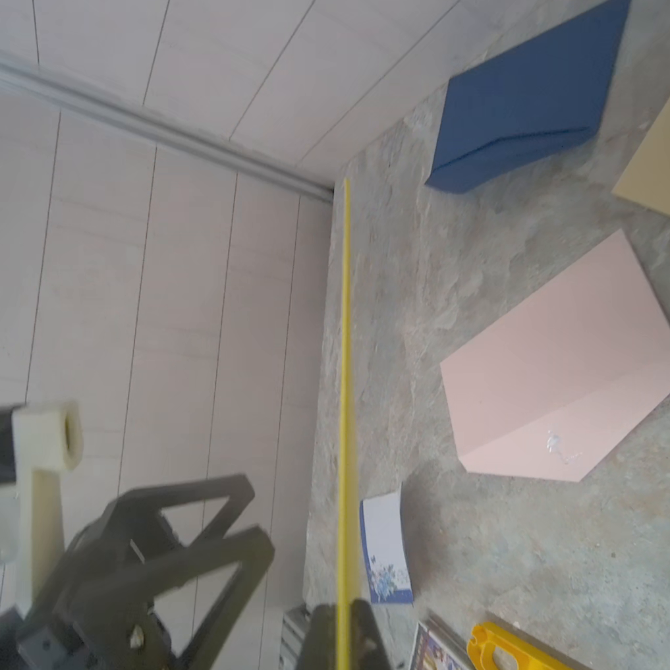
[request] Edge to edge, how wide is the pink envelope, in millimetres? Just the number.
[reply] 152
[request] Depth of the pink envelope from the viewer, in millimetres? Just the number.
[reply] 397
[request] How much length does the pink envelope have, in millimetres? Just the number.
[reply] 227
